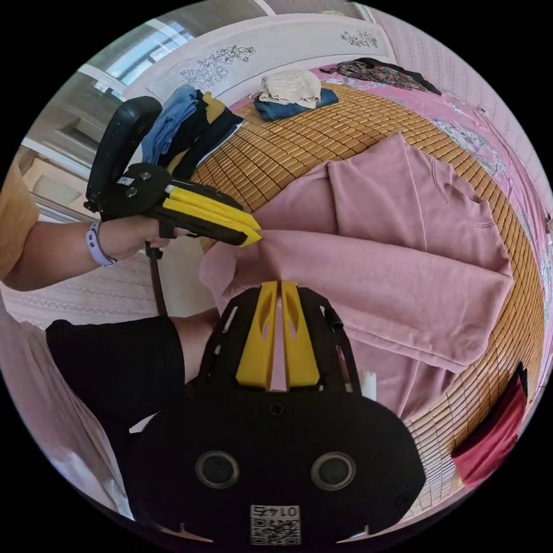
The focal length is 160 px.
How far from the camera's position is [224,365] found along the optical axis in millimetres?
63

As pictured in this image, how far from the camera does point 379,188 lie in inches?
8.97

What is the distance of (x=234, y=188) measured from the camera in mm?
362

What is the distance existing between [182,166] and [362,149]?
22.19 inches

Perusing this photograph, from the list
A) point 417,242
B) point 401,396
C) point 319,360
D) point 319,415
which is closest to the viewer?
point 319,415

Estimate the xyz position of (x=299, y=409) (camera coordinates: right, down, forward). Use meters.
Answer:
(0.007, 0.042, 0.043)

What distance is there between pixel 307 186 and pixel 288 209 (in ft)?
0.20

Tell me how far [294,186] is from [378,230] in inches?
7.11

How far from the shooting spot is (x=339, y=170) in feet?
0.82

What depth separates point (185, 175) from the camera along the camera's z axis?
447 millimetres

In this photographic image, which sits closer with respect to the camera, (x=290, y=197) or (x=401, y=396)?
(x=401, y=396)

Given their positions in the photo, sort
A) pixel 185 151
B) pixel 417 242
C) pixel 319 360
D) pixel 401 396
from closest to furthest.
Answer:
pixel 319 360, pixel 401 396, pixel 417 242, pixel 185 151

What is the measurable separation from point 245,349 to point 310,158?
0.41m

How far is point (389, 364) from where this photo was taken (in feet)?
0.59

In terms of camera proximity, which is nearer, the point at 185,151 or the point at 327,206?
the point at 327,206

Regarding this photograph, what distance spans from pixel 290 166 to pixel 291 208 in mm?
130

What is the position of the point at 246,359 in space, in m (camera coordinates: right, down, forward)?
(-0.014, 0.034, 0.066)

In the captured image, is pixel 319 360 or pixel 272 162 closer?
pixel 319 360

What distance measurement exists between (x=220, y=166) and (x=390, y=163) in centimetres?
46.7

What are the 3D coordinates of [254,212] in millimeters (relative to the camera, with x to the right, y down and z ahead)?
(-49, -149, 320)

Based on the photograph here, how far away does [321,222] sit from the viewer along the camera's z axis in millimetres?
266

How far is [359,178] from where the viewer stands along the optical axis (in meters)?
0.24

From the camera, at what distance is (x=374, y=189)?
231 mm
